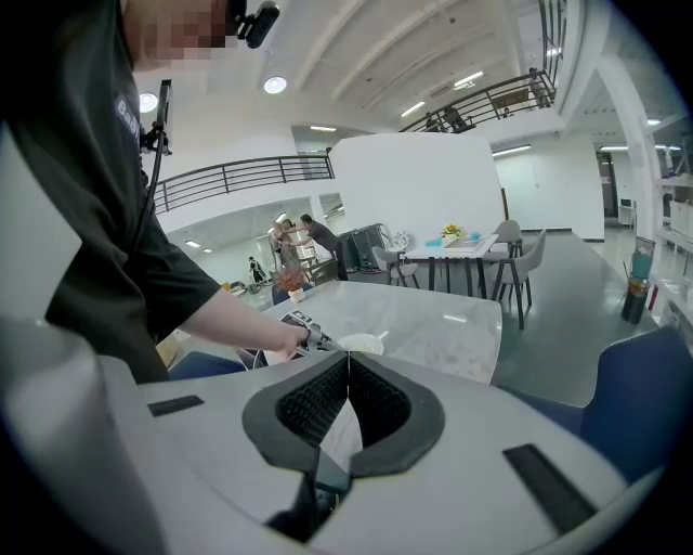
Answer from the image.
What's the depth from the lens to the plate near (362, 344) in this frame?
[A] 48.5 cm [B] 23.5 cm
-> A
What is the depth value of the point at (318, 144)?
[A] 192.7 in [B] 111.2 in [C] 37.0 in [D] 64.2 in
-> A
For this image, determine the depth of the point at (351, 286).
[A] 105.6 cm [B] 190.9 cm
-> A
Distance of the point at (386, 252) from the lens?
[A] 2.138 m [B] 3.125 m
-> A
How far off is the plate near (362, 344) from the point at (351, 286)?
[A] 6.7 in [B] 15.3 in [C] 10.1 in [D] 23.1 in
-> D
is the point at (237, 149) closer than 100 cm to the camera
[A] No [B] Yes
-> A
